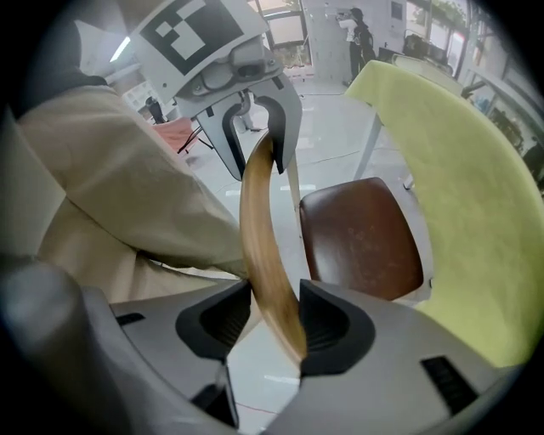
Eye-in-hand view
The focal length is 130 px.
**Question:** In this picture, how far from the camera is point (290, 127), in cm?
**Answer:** The depth is 12.4 cm.

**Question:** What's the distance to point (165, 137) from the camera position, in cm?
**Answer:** 92.0 cm, roughly.

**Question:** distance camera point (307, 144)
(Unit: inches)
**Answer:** Point (307, 144) sits about 49.7 in away.

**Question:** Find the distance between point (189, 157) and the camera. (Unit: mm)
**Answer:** Around 1706 mm.

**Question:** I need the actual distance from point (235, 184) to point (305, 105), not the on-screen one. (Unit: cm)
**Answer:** ~173.4 cm

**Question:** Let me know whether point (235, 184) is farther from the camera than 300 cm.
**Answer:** no

